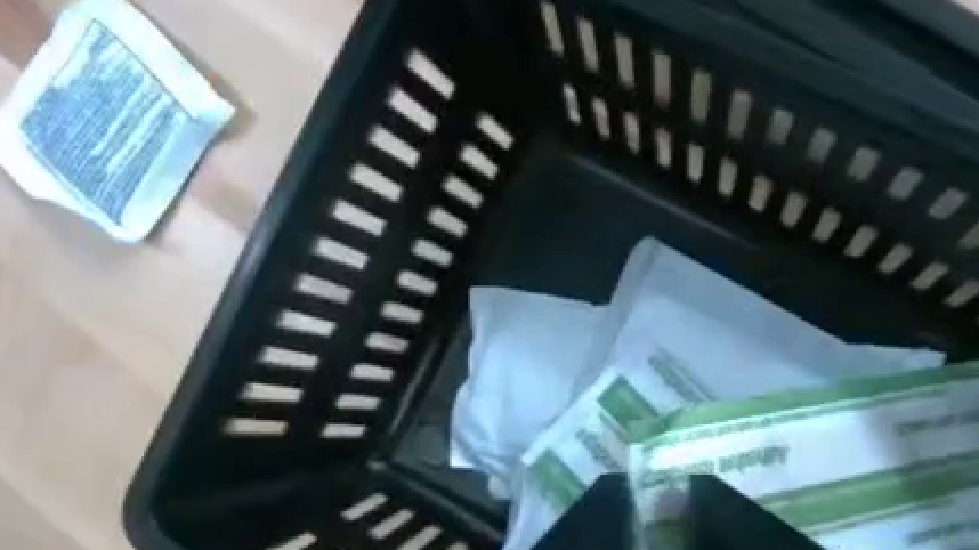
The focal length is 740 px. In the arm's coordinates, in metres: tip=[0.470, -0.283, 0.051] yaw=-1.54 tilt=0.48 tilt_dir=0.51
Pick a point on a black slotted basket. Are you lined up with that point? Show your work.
Black slotted basket: at (560, 115)
Spot straight below the gripper: (696, 480)
Error right in the image ≈ -0.025 m
Error up in the image ≈ 0.072 m
Image right, in the arm's axes = (cos(yaw), sin(yaw)) = (cos(-1.54), sin(-1.54)) = (0.031, -1.000)
Image up, in the arm's axes = (-sin(yaw), cos(yaw)) = (1.000, 0.031)
Move = error right × image right + error up × image up = -0.025 × (0.031, -1.000) + 0.072 × (1.000, 0.031) = (0.071, 0.027) m
Target = tip + move = (0.470, -0.283) + (0.071, 0.027) = (0.541, -0.256) m
Length of the move = √(0.071² + 0.027²) = 0.076 m
Lined up (within 0.02 m)? 0.076 ≥ 0.02, so no
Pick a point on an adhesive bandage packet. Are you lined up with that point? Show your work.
Adhesive bandage packet: at (888, 462)
Spot straight below the gripper: (696, 480)
Error right in the image ≈ 0.035 m
Error up in the image ≈ 0.005 m
Image right, in the arm's axes = (cos(yaw), sin(yaw)) = (cos(-1.54), sin(-1.54)) = (0.031, -1.000)
Image up, in the arm's axes = (-sin(yaw), cos(yaw)) = (1.000, 0.031)
Move = error right × image right + error up × image up = 0.035 × (0.031, -1.000) + 0.005 × (1.000, 0.031) = (0.006, -0.035) m
Target = tip + move = (0.470, -0.283) + (0.006, -0.035) = (0.476, -0.318) m
Length of the move = √(0.006² + (-0.035)²) = 0.036 m
Lined up (within 0.02 m)? 0.036 ≥ 0.02, so no
